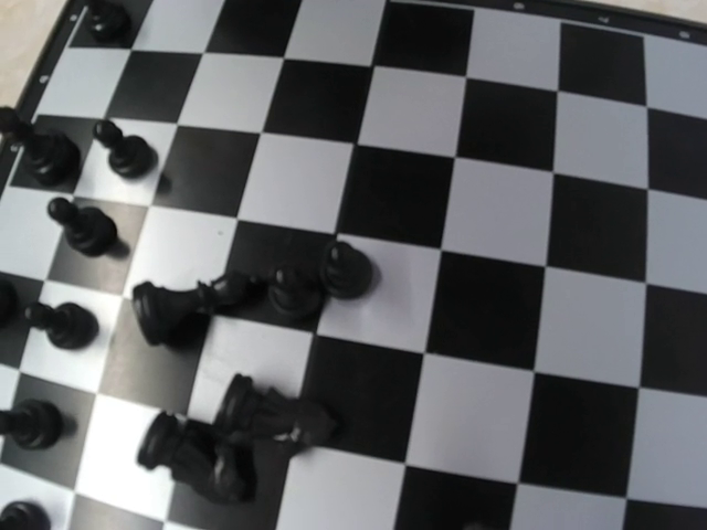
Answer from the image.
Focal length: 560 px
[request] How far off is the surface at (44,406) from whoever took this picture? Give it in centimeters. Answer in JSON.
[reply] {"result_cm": 16.2}
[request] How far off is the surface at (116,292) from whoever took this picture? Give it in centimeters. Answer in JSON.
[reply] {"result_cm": 17.4}
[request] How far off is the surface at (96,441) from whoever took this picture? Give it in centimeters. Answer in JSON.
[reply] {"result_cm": 16.1}
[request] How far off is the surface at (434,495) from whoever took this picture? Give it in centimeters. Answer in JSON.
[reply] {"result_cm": 14.7}
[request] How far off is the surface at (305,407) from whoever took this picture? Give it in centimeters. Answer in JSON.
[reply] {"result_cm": 15.3}
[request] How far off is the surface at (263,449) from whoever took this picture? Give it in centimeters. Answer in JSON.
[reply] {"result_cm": 15.4}
